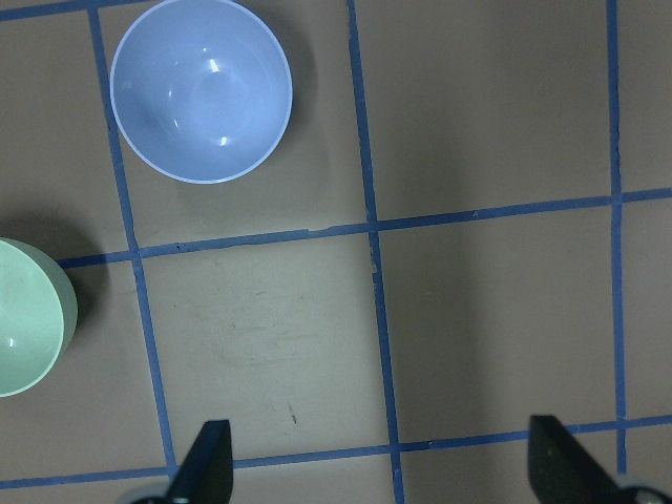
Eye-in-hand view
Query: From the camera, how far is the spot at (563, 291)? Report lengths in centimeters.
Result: 49.3
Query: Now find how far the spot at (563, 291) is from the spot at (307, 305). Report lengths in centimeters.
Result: 26.0
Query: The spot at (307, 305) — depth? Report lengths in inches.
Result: 19.6
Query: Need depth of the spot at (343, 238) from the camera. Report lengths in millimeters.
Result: 488
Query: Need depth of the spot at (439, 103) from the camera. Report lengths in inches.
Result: 18.4
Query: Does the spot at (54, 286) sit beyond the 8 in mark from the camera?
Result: Yes
